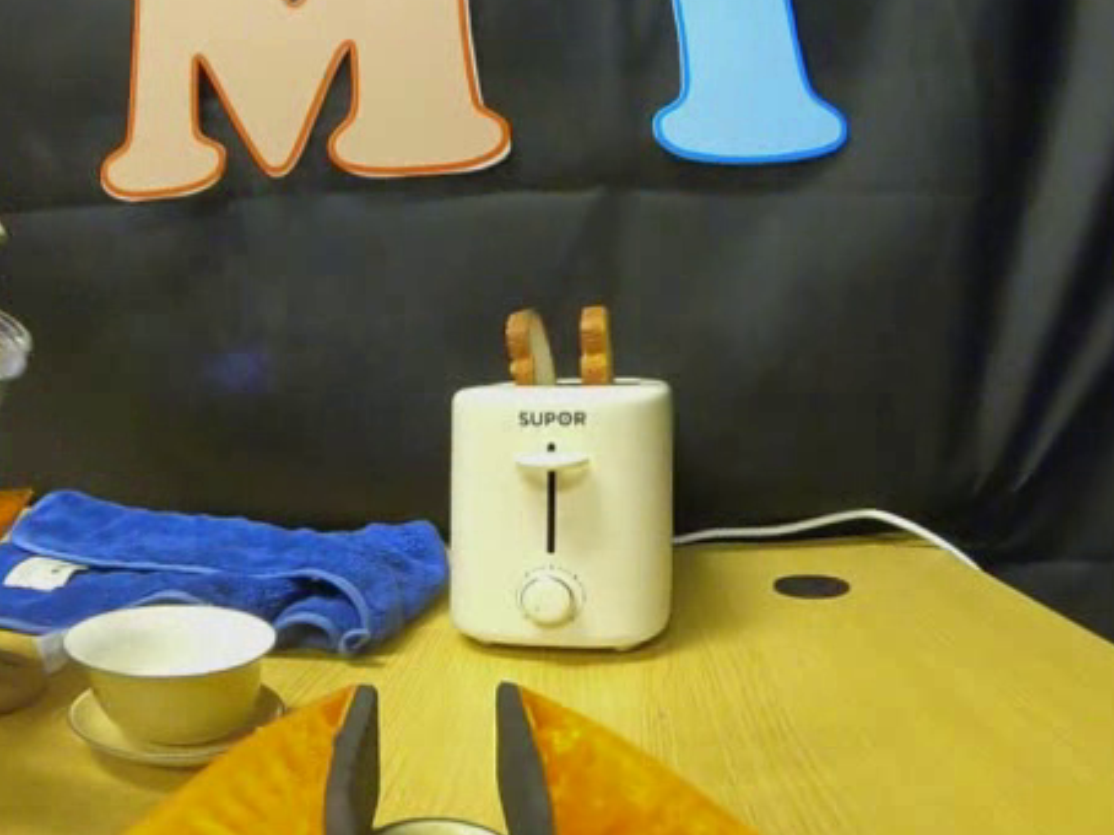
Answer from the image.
Question: To put the blue towel @ (339, 588) dead centre, is aiming the camera a bit more to the right the correct fix?
Answer: no

Question: To hide the part of the white saucer @ (89, 718), which half of the photo should you cover, the left or right?
Answer: left

